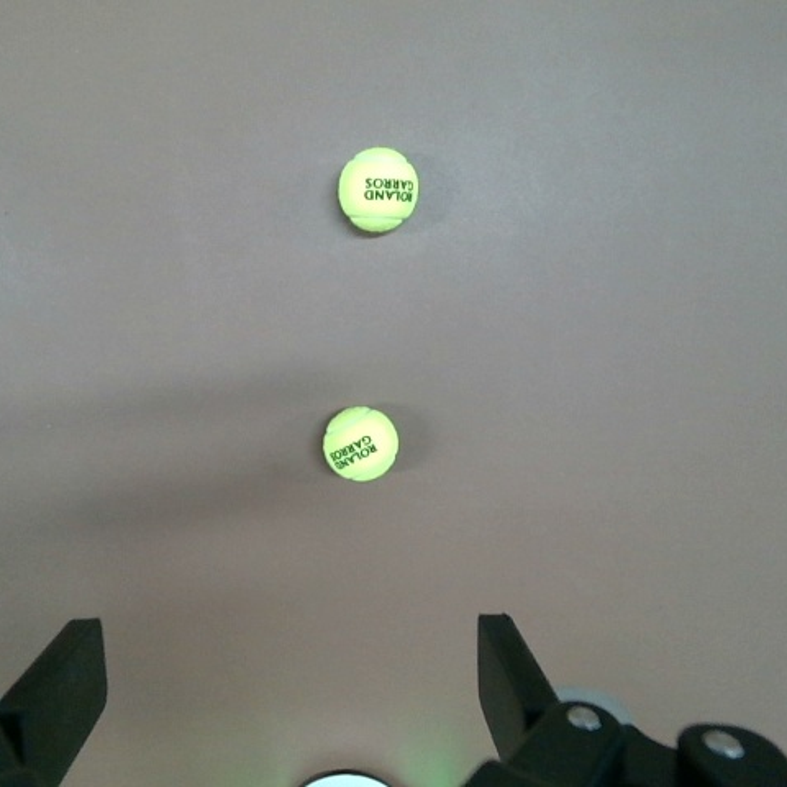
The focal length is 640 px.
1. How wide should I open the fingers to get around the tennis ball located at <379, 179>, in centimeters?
6.5 centimeters
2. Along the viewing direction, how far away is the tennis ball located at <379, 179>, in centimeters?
51.3 centimeters
